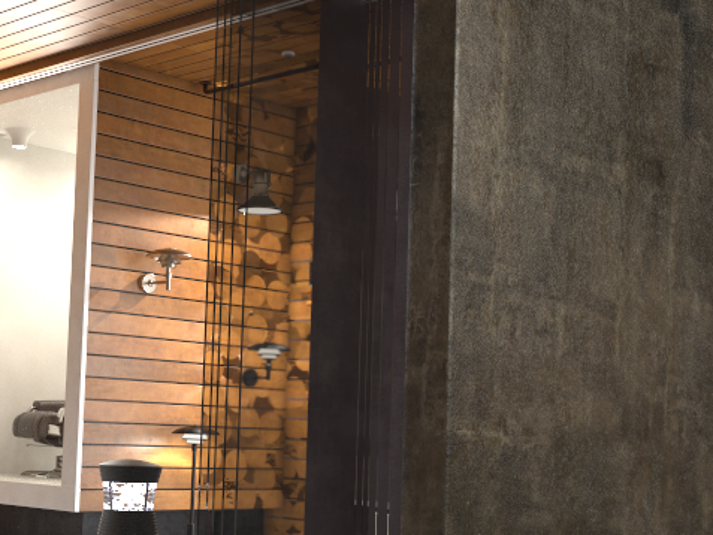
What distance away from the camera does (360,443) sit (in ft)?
19.3

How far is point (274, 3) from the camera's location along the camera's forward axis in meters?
5.64

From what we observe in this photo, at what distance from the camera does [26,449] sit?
958 cm

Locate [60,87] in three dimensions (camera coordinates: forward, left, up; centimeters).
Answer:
(817, 184, 112)

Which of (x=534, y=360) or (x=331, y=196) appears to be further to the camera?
(x=331, y=196)

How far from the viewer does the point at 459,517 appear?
365 centimetres

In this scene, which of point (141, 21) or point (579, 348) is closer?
point (579, 348)

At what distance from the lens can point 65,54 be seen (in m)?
7.90

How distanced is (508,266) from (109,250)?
450cm

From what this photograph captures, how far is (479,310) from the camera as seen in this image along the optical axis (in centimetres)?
378

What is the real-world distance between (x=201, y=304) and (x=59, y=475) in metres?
1.85

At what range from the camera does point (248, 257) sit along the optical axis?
5.43 m

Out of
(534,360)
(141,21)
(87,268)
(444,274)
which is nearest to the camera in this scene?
(444,274)

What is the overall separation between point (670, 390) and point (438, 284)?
126 centimetres

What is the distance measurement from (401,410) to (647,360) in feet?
6.58

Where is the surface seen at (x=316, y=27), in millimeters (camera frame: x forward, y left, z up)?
(5827, 179, 1043)

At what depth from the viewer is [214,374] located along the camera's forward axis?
18.0 feet

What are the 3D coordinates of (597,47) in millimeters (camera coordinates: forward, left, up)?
(4339, -762, 700)

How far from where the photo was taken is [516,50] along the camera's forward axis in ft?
13.1

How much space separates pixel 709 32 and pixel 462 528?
7.34 ft

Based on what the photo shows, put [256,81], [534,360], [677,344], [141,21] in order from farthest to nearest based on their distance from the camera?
[141,21] > [256,81] > [677,344] > [534,360]

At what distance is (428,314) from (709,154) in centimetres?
166

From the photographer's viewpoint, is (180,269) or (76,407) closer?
(76,407)
